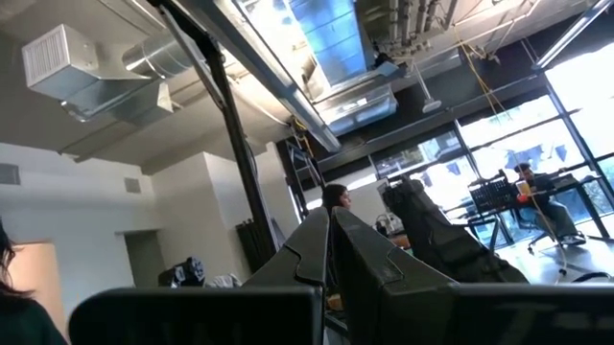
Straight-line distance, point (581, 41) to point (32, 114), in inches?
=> Around 207 in.
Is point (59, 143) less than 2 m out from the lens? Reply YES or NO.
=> NO
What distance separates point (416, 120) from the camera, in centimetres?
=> 370 cm.
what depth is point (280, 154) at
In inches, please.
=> I'd say 142 in.
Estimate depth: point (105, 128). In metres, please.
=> Its depth is about 2.56 m.
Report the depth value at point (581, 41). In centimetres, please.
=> The depth is 346 cm.
